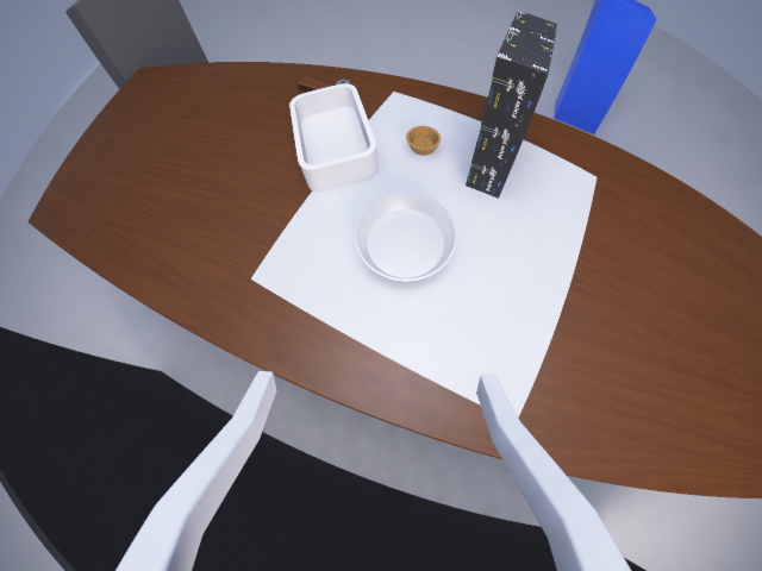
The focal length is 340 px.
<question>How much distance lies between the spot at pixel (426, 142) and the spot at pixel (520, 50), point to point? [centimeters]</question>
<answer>23.7 centimetres</answer>
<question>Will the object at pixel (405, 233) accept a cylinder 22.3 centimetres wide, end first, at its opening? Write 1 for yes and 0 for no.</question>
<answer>0</answer>
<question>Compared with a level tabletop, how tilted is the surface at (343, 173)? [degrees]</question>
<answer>90°</answer>
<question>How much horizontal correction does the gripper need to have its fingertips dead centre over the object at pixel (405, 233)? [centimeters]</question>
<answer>18.8 centimetres</answer>
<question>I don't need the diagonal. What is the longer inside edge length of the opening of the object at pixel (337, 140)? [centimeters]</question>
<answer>15.7 centimetres</answer>
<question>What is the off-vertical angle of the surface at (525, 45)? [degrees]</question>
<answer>90°</answer>
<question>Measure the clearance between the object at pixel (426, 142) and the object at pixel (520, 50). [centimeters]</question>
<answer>5.6 centimetres</answer>
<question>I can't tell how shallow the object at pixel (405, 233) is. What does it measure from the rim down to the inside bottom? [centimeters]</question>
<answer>2.3 centimetres</answer>
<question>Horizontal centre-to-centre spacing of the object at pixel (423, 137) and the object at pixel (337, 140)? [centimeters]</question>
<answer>13.6 centimetres</answer>
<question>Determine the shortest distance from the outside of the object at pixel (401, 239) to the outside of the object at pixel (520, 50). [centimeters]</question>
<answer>6.6 centimetres</answer>
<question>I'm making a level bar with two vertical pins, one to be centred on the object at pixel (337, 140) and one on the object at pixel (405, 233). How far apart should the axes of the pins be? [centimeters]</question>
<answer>20.6 centimetres</answer>
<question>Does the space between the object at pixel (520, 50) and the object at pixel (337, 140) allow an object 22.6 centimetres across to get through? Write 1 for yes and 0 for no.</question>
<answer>0</answer>
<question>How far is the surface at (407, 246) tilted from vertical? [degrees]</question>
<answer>90°</answer>
